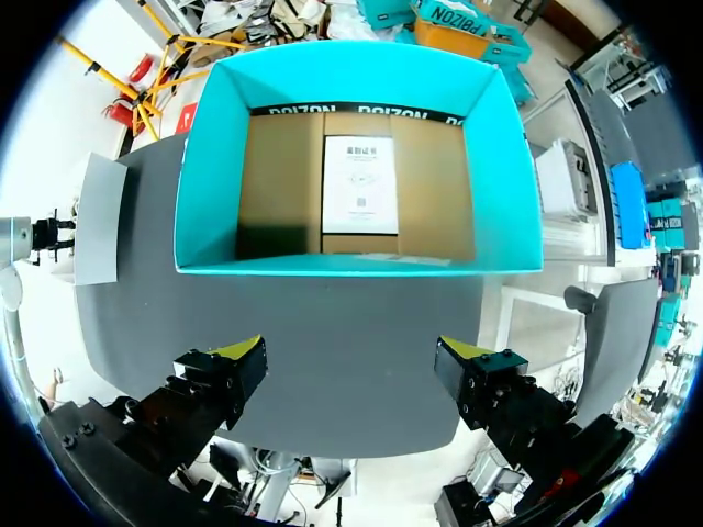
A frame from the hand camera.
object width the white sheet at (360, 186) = 0.11 m
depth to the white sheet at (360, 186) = 0.35 m
